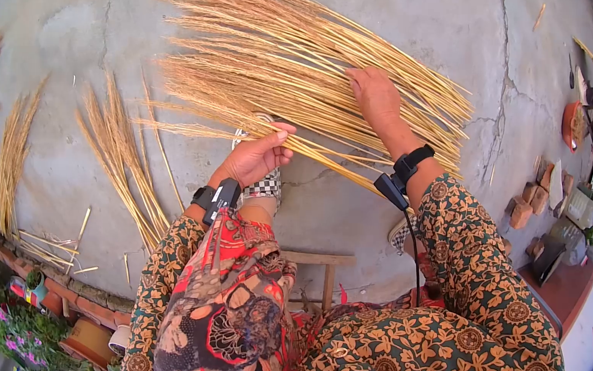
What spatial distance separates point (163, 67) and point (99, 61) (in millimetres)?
187

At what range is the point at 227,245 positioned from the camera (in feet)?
0.813

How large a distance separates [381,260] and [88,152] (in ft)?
2.913

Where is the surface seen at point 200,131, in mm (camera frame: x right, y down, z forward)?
(-155, -88, 354)

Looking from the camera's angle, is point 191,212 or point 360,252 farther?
point 360,252

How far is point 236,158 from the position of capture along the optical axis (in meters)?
0.371

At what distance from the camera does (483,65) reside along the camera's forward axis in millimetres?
440

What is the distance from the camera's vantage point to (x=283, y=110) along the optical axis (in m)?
0.432

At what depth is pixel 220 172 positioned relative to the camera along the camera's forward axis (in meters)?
0.368

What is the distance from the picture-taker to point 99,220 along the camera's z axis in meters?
0.517

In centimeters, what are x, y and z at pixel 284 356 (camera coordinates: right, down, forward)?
(-0.9, 15.0, 16.8)

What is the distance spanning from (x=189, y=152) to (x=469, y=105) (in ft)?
2.328

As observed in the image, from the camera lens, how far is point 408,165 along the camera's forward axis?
0.326 m

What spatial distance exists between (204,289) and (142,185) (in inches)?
16.79

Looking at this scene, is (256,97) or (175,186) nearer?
(256,97)

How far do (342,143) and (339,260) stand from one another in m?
0.330

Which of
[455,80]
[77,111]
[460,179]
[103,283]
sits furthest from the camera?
[103,283]

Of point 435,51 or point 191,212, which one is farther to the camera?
point 435,51

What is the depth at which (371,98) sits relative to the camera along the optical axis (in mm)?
355

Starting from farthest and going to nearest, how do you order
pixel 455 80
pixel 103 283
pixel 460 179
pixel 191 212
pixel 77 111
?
pixel 103 283
pixel 460 179
pixel 455 80
pixel 77 111
pixel 191 212

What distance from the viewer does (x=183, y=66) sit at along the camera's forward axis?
362 mm

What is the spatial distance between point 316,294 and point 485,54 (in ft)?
3.002

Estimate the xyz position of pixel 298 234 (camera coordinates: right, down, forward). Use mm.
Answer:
(6, 123, 590)
